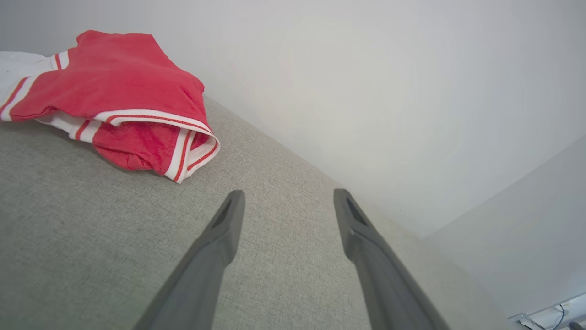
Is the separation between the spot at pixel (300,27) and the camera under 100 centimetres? yes
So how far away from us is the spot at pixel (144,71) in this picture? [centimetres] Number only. 22.0
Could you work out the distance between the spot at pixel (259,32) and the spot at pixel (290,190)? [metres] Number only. 0.352
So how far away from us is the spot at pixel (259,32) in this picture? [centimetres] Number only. 47.3
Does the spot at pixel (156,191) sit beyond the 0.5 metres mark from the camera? no
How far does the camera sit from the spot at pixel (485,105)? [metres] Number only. 0.517
